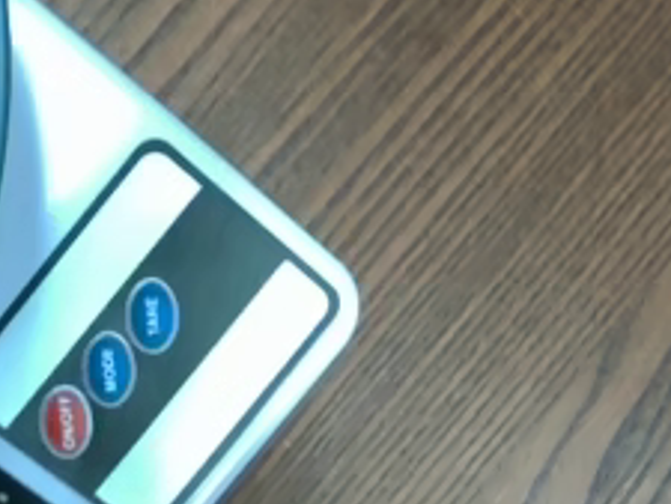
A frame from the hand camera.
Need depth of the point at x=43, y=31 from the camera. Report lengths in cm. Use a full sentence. The point at x=43, y=31 sits 19.0 cm from the camera.
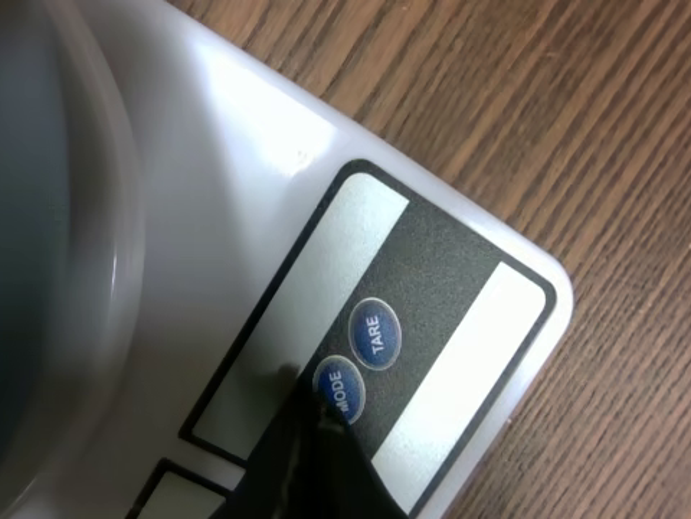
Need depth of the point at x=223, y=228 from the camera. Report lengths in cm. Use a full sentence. The point at x=223, y=228 sits 9.2 cm from the camera.
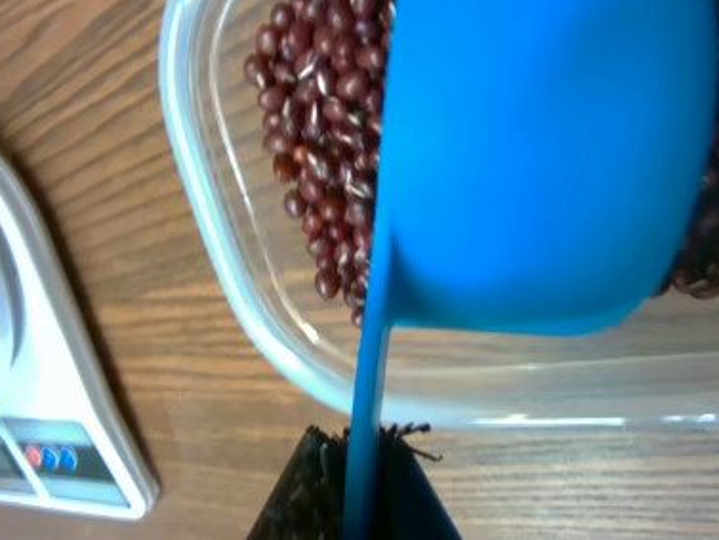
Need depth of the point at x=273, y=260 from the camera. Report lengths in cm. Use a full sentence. The point at x=273, y=260 sits 15.2 cm from the camera.
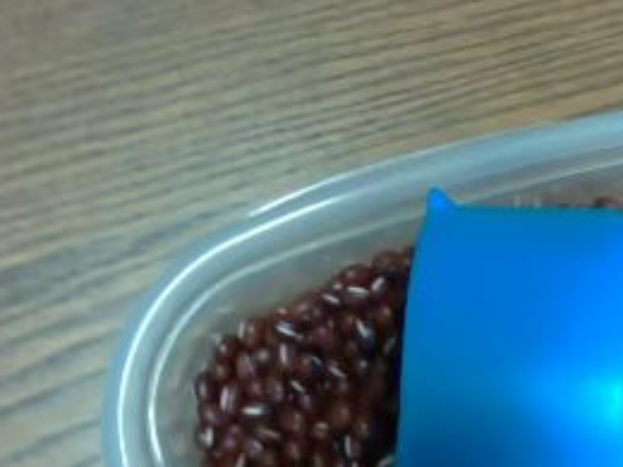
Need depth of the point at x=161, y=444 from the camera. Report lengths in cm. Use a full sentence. The point at x=161, y=444 sits 14.9 cm from the camera.
